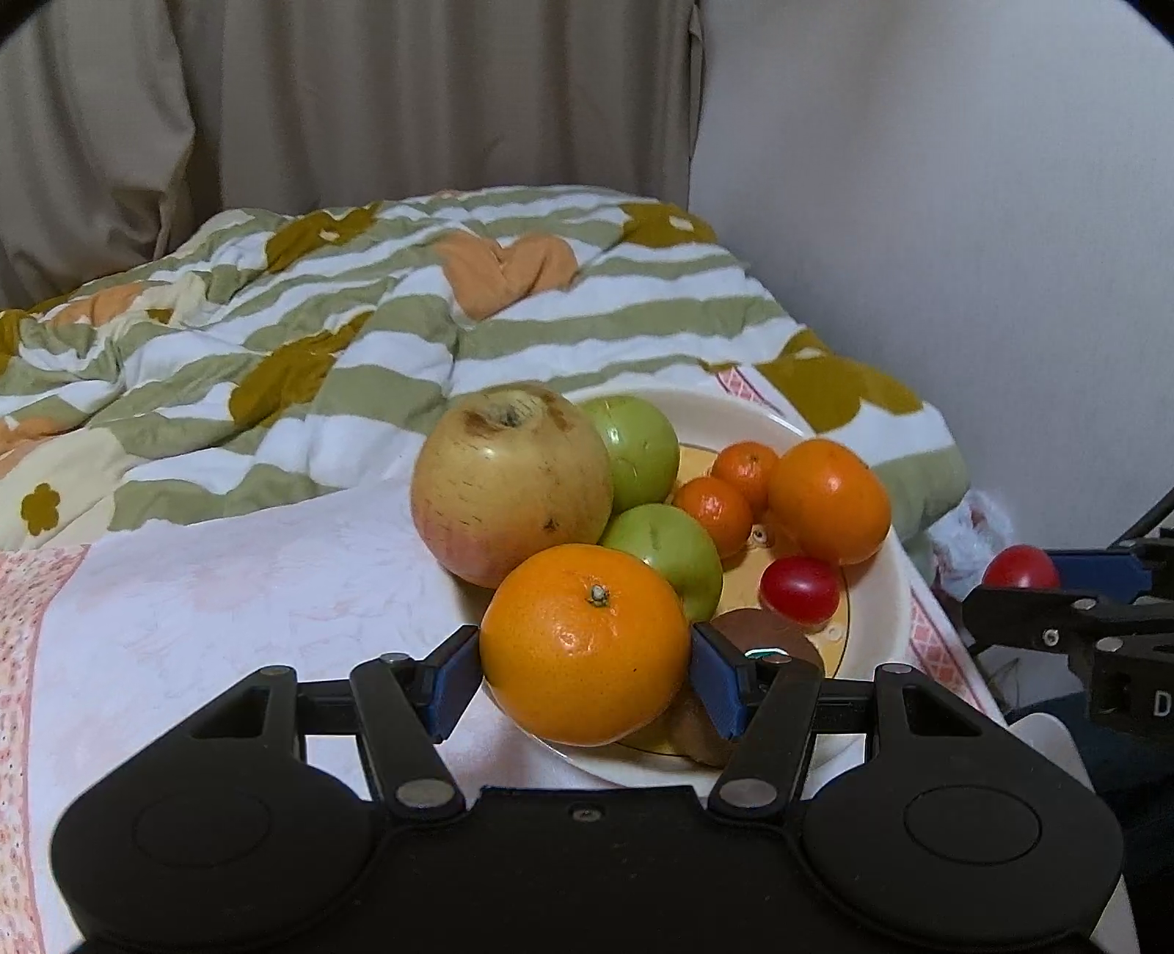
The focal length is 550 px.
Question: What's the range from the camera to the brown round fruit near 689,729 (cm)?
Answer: Around 16.8 centimetres.

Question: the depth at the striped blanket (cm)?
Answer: Depth: 60.2 centimetres.

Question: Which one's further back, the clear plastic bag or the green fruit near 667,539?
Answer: The more distant is the clear plastic bag.

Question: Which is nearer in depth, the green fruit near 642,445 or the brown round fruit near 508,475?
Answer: The brown round fruit sits closer.

